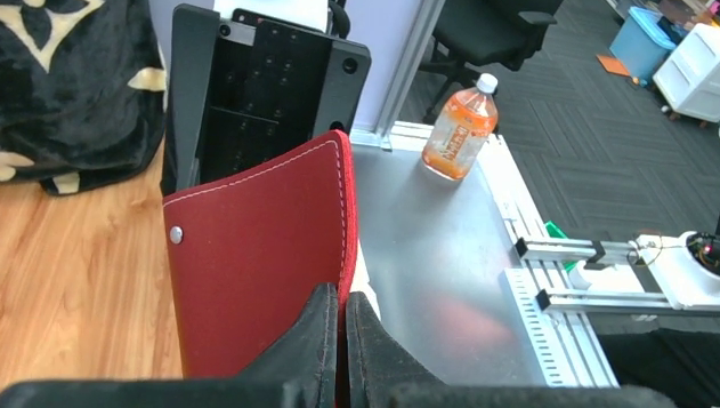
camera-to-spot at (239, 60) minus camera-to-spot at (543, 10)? -211.5 cm.
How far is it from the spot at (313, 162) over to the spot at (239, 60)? 12.7 cm.
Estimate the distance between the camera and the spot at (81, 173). 71.0 cm.
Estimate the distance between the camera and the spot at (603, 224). 247.5 cm.
